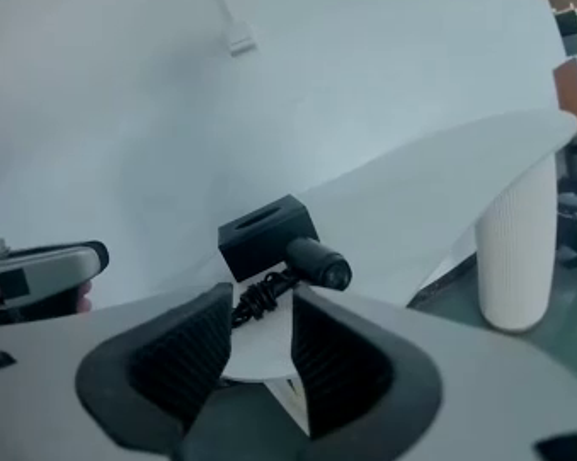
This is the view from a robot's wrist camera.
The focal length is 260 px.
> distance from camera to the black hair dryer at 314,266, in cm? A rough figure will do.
Roughly 40 cm.
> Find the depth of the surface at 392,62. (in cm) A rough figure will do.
Roughly 78 cm.
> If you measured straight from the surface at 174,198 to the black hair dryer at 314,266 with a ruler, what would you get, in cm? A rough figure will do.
Roughly 61 cm.
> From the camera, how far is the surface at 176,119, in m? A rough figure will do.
Roughly 0.72 m.
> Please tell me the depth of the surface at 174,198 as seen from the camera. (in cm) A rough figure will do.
Roughly 81 cm.
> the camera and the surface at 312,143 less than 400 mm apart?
No.
